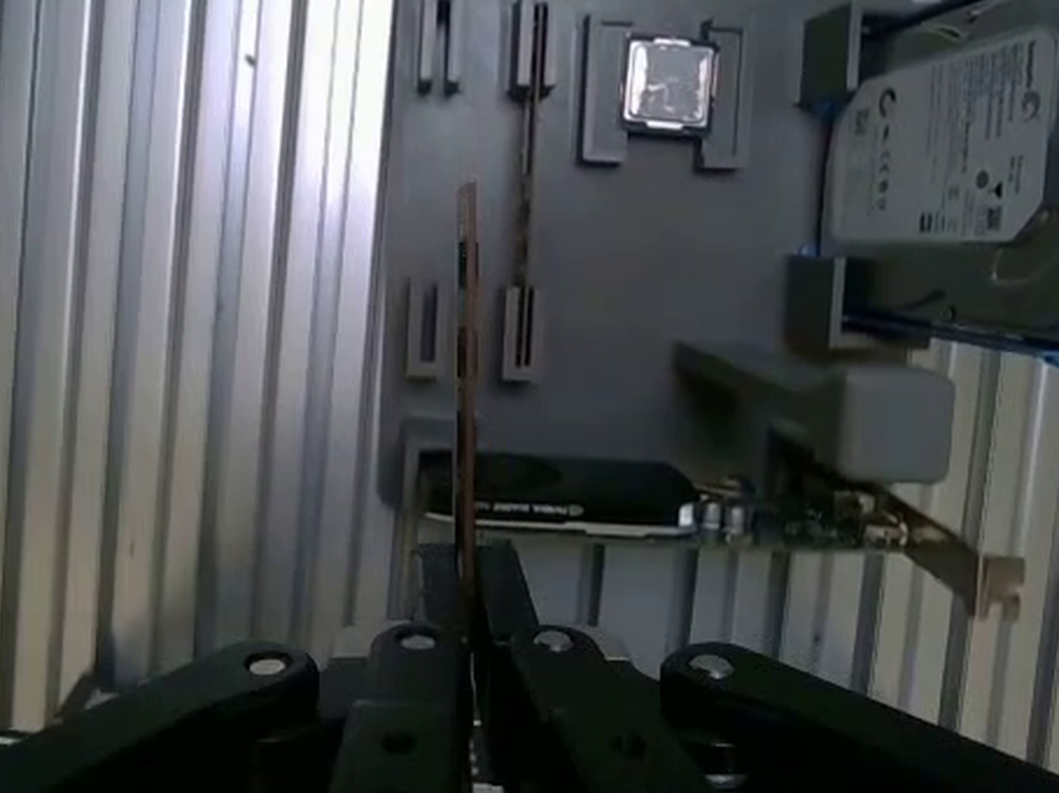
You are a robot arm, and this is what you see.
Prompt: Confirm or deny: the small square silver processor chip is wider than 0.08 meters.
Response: No.

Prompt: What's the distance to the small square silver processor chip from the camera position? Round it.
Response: 0.35 meters.

